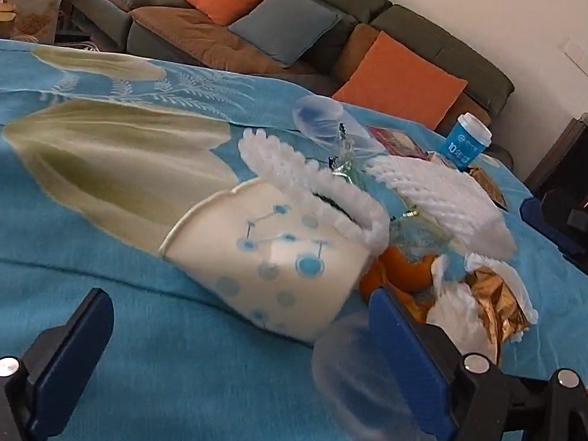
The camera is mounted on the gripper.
> Measure the tipped white paper cup for me, longest side. Answer in a sentence.
It measures roughly 0.078 m.
> Kindly provide the distance between the tipped white paper cup located at x=272, y=260 and the gold wrapper located at x=496, y=307. Tell me briefly.
Around 0.177 m, point to point.
> From this photo, how wide is the tipped white paper cup? Tell me briefly.
Approximately 0.054 m.
> Need depth of the tipped white paper cup from the camera. Tell me briefly.
Maybe 0.145 m.
